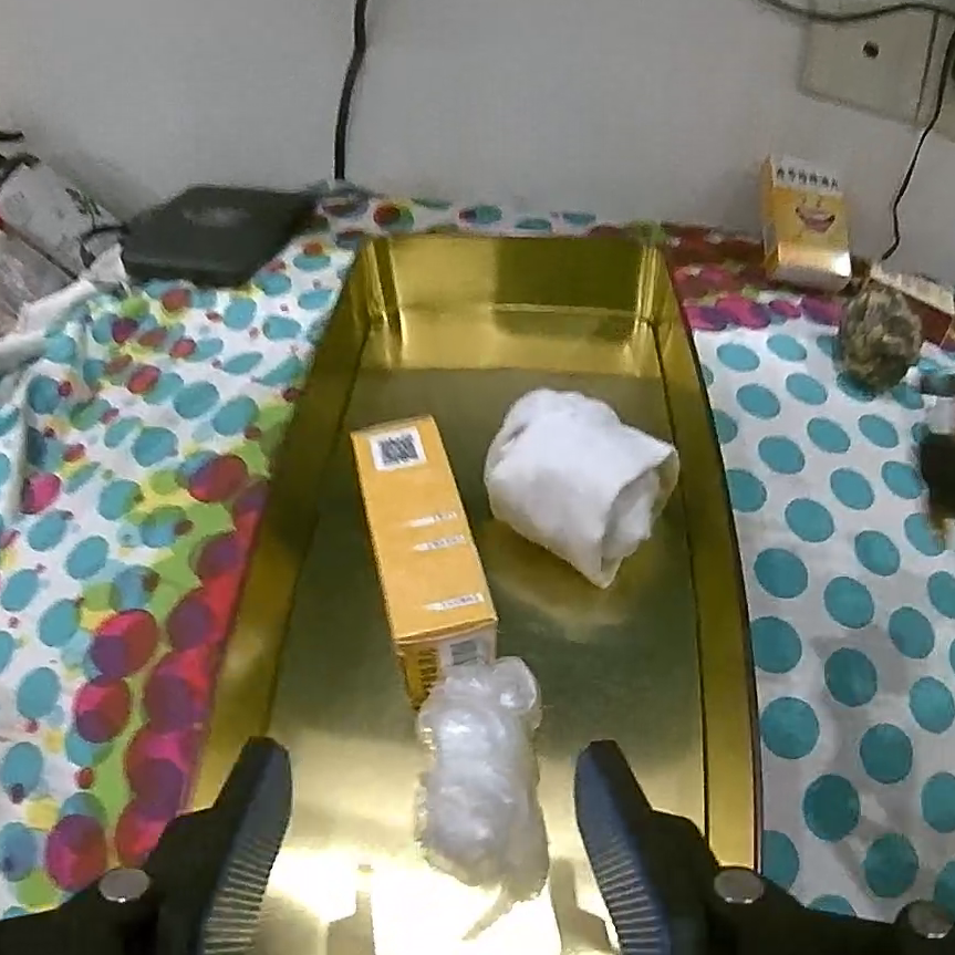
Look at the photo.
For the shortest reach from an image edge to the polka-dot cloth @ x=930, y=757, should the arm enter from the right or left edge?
Right.
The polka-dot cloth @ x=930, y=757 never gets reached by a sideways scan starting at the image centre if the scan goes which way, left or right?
Left.
